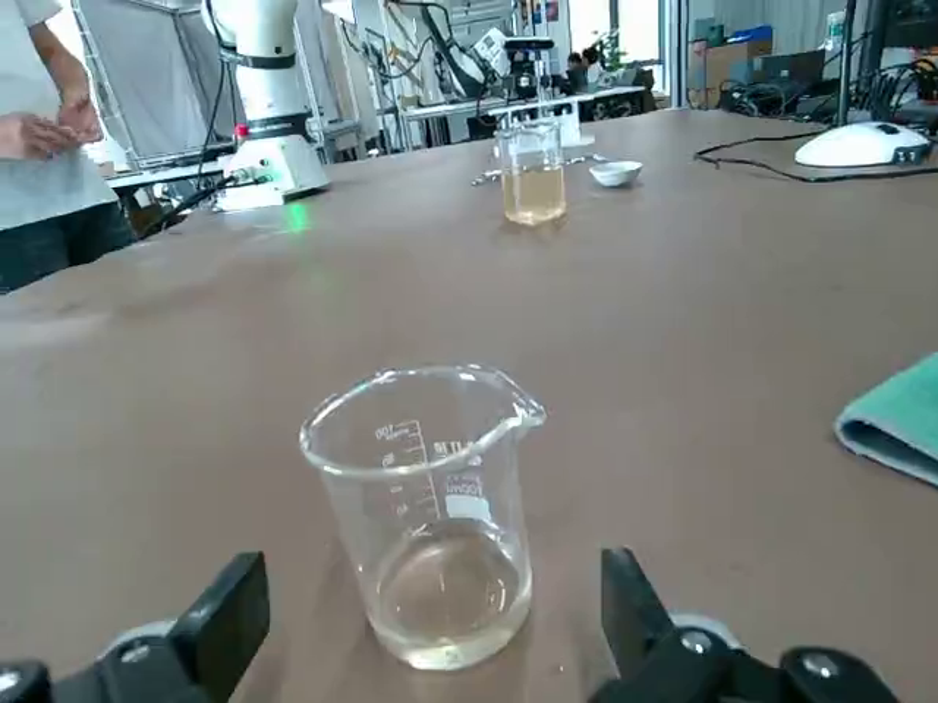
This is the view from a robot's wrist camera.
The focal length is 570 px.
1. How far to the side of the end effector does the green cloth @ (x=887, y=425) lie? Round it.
Right: 16 centimetres.
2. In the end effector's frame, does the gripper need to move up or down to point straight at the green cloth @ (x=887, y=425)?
Up.
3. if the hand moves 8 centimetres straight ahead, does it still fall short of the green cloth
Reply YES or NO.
NO.
